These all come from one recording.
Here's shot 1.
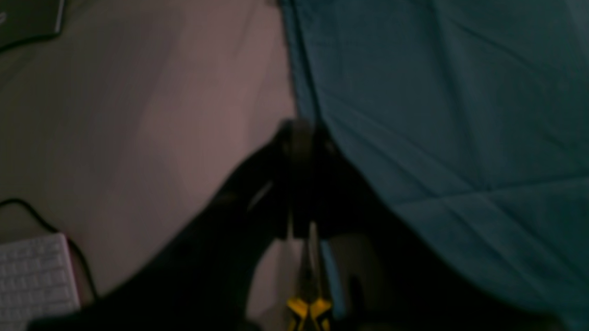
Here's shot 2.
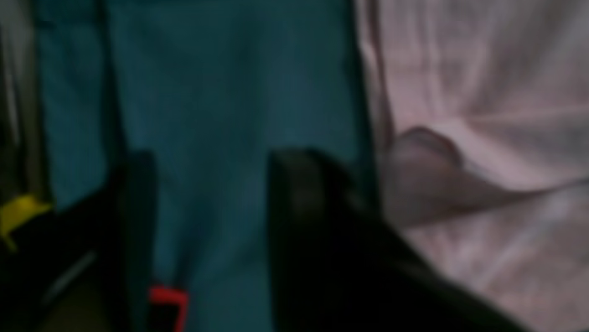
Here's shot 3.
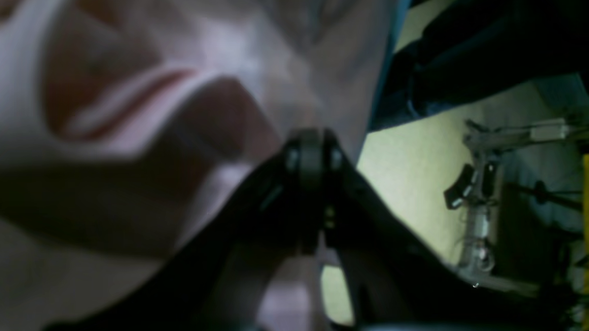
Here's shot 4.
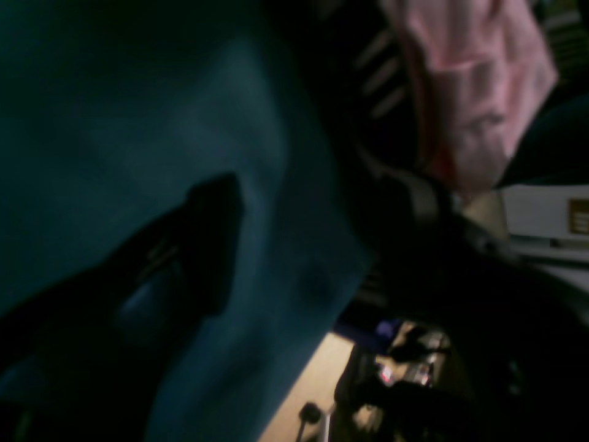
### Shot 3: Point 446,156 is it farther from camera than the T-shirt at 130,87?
Yes.

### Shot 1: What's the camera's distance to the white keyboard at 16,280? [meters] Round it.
0.34 m.

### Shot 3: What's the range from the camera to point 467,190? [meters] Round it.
1.67 m.

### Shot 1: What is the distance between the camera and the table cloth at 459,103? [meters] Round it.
0.29 m.

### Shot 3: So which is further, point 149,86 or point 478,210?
Point 478,210.

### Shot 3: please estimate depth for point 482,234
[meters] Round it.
1.57 m.

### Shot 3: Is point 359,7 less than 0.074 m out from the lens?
No.

